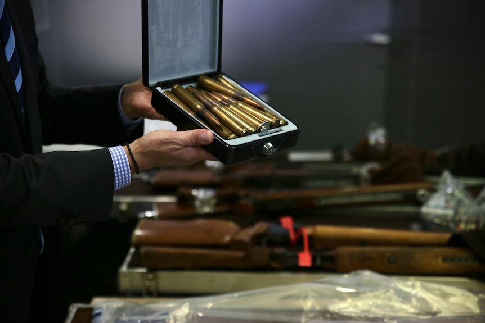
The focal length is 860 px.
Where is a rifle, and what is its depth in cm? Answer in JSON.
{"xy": [273, 234], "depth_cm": 197.4}
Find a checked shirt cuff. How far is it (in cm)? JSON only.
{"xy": [120, 167], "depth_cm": 148.4}
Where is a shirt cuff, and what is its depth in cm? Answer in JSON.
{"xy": [123, 116], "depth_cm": 174.5}
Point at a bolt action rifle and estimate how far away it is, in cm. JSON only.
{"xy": [287, 200], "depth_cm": 230.5}
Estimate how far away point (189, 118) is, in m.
1.541
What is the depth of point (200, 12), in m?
1.601
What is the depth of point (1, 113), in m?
1.493
